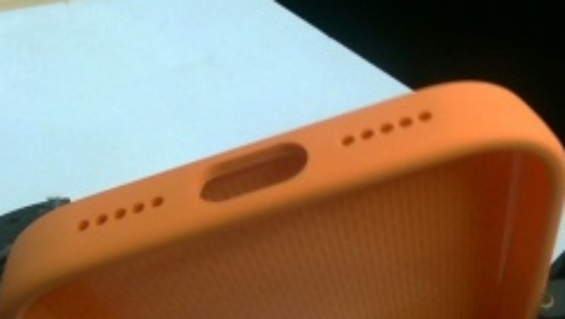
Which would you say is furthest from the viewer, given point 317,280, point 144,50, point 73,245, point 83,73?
point 144,50

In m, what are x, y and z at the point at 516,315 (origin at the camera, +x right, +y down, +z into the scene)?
(0.043, 0.029, 0.092)

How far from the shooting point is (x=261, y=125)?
0.347 metres

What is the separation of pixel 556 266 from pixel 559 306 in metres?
0.016

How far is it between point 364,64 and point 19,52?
0.278 metres

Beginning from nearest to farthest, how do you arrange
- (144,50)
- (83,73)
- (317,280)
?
(317,280) → (83,73) → (144,50)

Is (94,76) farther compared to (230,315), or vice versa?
(94,76)

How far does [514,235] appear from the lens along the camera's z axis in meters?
0.080

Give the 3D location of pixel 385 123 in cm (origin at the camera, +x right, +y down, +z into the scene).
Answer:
(1.4, -0.5, 6.8)

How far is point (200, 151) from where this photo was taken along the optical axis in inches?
12.15

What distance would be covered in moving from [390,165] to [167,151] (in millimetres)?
249

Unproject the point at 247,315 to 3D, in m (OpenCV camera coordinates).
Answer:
(-0.006, 0.028, 0.090)

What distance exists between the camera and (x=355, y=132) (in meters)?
0.069

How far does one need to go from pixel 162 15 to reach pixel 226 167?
376 mm

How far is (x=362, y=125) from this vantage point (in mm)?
69

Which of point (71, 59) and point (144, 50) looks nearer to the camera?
point (71, 59)

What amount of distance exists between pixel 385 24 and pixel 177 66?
27.72 inches

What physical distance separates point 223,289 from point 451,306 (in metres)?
0.043

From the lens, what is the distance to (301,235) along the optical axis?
7.8 centimetres

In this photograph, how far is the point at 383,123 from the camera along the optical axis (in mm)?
69

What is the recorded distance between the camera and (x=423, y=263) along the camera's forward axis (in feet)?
0.277

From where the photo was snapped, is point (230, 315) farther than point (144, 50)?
No

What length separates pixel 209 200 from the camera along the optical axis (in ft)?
0.230
